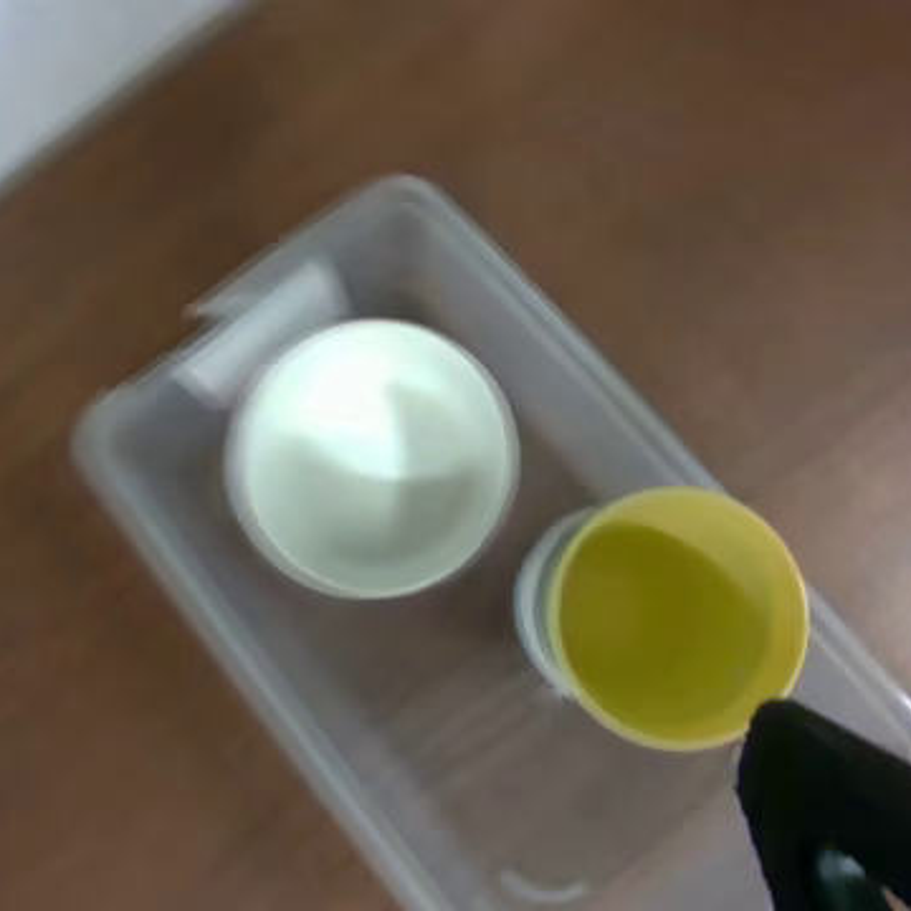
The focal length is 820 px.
1. What lateral offset separates the white bowl at (373, 431) from the gripper's fingertips in millimetres?
right 5 millimeters
2. What lateral offset separates the container at (507, 811) from the gripper's fingertips in millimetres?
right 69 millimeters
3. What lateral offset separates the yellow cup at (676, 598) from the gripper's fingertips in millimetres?
right 107 millimeters
4. Would moving the gripper 84 millimeters in its pointing direction leave it still before the container at (507, 811)? Reply YES or NO.
YES
5. What is the forward (approach-axis) distance from the jaw tips to the yellow cup at (676, 598) in millimetres?
159 millimeters
6. How far forward until the jaws are level with the white bowl at (373, 431) in millimetres?
273 millimeters
